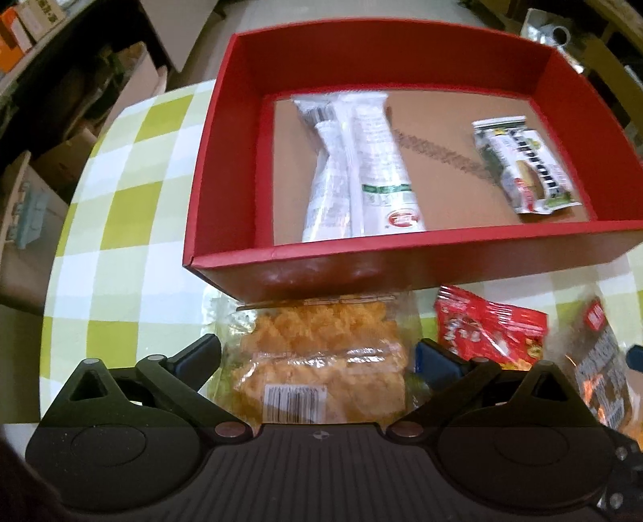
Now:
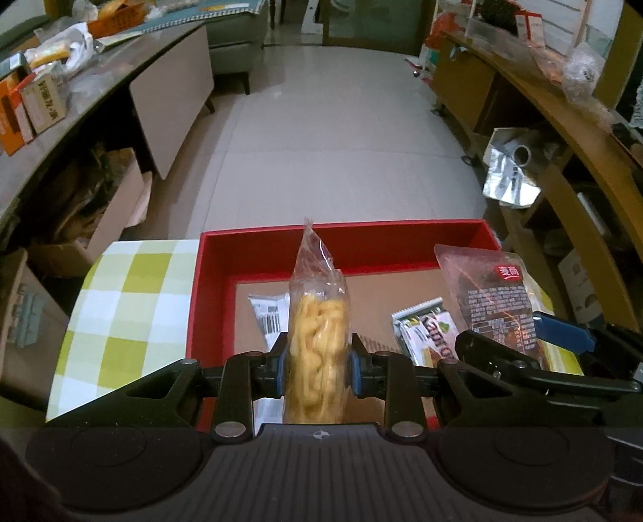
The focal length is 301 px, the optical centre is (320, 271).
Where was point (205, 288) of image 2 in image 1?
[236, 79]
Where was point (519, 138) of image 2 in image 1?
[555, 23]
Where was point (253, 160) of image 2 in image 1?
hidden
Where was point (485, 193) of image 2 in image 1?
hidden
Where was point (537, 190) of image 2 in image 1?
[581, 69]
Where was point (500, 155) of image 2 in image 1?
[538, 33]
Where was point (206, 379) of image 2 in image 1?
on the gripper
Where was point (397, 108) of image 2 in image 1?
[421, 0]
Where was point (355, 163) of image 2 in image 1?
hidden
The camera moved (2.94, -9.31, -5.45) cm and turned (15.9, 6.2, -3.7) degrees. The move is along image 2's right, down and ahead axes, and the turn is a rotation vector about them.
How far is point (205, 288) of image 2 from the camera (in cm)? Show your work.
Same point in image 1: (236, 79)
Lens distortion: too large to triangulate
Depth ≈ 23.5 cm
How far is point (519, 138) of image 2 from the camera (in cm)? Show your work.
Same point in image 1: (555, 23)
Lens distortion: too large to triangulate
Depth ≈ 65.0 cm
